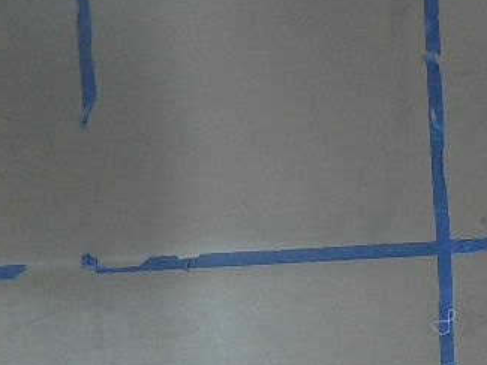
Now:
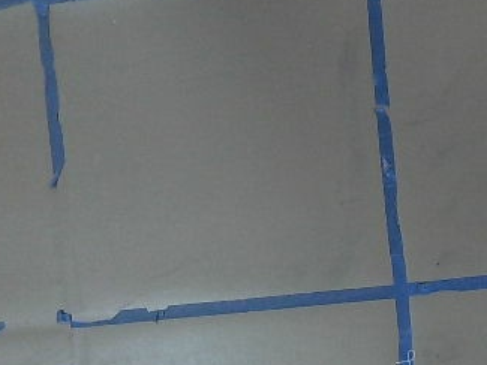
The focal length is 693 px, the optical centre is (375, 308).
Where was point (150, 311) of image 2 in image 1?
[181, 259]
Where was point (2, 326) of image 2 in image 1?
[23, 269]
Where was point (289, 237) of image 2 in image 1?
[330, 186]
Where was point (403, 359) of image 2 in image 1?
[443, 319]
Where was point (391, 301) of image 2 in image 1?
[433, 258]
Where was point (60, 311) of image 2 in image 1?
[86, 255]
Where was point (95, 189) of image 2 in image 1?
[127, 128]
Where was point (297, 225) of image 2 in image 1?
[338, 174]
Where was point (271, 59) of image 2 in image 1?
out of view
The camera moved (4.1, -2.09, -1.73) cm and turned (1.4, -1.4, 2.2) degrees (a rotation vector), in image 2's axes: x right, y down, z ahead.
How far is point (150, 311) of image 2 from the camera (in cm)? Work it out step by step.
Same point in image 1: (181, 259)
Lens distortion: small
With the camera's turn undone = (181, 259) rotated by (-1.4, 1.4, -2.2) degrees = (198, 283)
Shift in x = 198 - 150 = 48 px
Pixels from centre = 198 - 375 = -177 px
Depth = (focal length * move right - pixels from centre * move ahead) / shift = (693 * 4.1 - (-177) * (-1.73)) / 48 = (2841.3 - 306.21) / 48 = 2535.09 / 48 = 52.8 cm
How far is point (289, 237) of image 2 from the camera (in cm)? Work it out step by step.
Same point in image 1: (330, 186)
Lens distortion: small
With the camera's turn undone = (330, 186) rotated by (-1.4, 1.4, -2.2) degrees = (343, 205)
Shift in x = 343 - 289 = 54 px
Pixels from centre = 343 - 375 = -32 px
Depth = (focal length * move right - pixels from centre * move ahead) / shift = (693 * 4.1 - (-32) * (-1.73)) / 54 = (2841.3 - 55.36) / 54 = 2785.94 / 54 = 51.6 cm
